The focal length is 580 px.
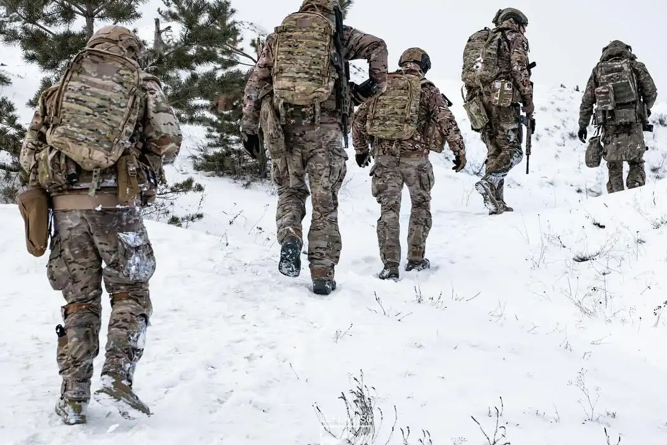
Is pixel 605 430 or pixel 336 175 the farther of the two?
pixel 336 175

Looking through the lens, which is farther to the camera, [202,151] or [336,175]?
[202,151]

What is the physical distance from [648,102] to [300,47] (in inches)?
252

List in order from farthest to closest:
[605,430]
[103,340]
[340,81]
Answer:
[340,81]
[103,340]
[605,430]

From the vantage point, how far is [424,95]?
677 centimetres

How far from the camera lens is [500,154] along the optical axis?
8.73 metres

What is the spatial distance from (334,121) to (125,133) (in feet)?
8.20

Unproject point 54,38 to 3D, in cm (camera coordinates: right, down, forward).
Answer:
(-376, -249, 774)

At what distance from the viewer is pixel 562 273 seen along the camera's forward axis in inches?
245

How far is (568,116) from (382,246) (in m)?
12.8

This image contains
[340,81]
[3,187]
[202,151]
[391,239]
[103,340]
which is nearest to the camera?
[103,340]

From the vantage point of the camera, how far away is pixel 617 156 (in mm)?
8876

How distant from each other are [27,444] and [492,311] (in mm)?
4015

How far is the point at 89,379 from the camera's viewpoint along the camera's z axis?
3.22 meters

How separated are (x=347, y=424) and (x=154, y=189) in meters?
1.76

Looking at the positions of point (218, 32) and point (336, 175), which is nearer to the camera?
point (336, 175)

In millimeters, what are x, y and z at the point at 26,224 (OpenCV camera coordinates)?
(-1709, 5, 3250)

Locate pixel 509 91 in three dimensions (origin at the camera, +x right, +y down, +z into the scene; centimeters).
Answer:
(260, -194, 840)

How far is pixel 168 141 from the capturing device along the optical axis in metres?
3.37

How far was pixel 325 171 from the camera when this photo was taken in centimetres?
531

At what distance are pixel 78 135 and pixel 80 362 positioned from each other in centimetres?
122

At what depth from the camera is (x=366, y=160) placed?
6.98 m

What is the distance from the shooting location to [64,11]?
7842mm
